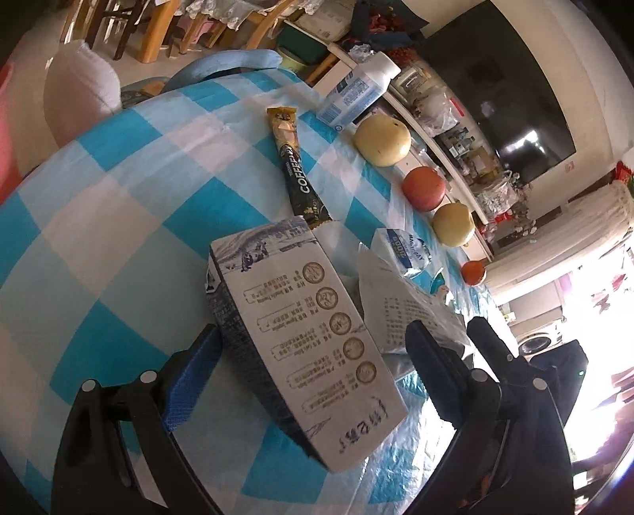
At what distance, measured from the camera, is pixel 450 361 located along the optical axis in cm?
7.6

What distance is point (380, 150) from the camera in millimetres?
309

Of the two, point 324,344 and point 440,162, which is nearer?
point 324,344

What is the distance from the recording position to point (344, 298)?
4.62 inches

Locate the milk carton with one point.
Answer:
(301,341)

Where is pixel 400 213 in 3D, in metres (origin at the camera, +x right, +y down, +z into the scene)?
(0.125, -0.065, 0.328)

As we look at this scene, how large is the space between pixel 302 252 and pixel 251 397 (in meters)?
0.083

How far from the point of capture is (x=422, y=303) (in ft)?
0.546

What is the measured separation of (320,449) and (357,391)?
33 millimetres

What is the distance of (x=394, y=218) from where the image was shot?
0.309 meters

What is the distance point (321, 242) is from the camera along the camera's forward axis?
0.199 m

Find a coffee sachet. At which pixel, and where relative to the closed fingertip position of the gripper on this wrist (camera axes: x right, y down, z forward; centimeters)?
[297, 178], offset (-1.3, -10.2, 6.4)

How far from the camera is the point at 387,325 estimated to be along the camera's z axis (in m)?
0.146

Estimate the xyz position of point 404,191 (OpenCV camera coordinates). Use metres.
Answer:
(0.152, -0.112, 0.373)

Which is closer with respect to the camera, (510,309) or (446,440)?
(446,440)

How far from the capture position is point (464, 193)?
1.290 m

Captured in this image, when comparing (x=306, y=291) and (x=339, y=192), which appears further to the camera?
(x=339, y=192)

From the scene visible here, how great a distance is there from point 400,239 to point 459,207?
0.703 feet

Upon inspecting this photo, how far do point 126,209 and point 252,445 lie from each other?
149 millimetres

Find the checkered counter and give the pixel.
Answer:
[99, 221]
